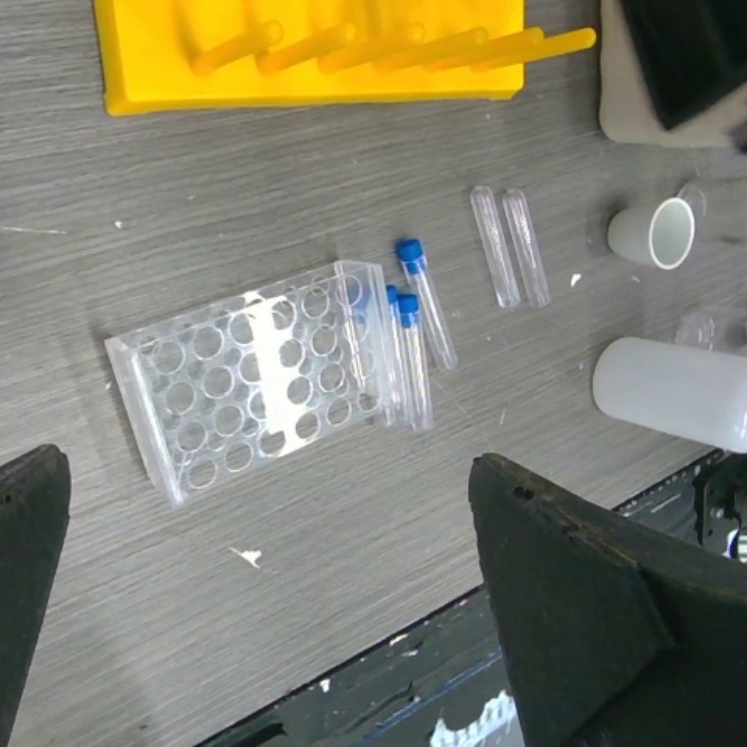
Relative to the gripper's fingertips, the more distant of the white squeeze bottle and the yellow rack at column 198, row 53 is the white squeeze bottle.
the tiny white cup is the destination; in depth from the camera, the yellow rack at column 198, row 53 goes farther
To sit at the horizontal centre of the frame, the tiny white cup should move left.
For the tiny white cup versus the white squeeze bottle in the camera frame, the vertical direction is up.
